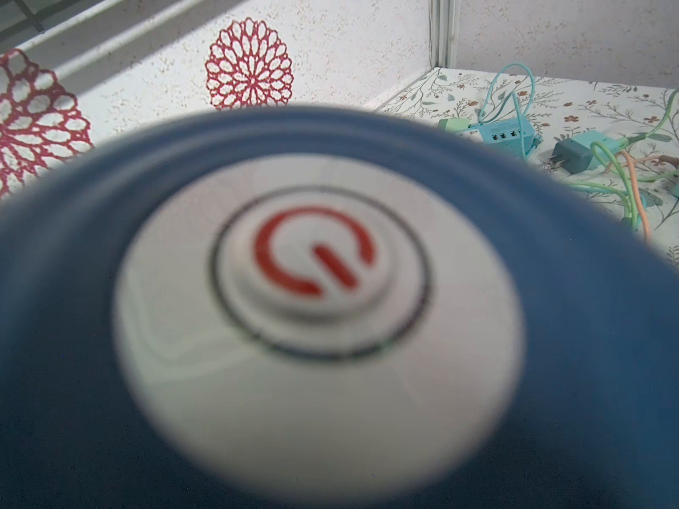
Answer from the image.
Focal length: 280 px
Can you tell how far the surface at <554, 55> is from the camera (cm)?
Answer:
58 cm
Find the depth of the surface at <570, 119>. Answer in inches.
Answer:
18 in
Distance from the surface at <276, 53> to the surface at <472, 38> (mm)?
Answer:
441 mm
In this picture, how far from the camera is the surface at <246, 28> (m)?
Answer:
0.43 m
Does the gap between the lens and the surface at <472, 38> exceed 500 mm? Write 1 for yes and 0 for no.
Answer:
1
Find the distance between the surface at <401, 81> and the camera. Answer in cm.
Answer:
68 cm
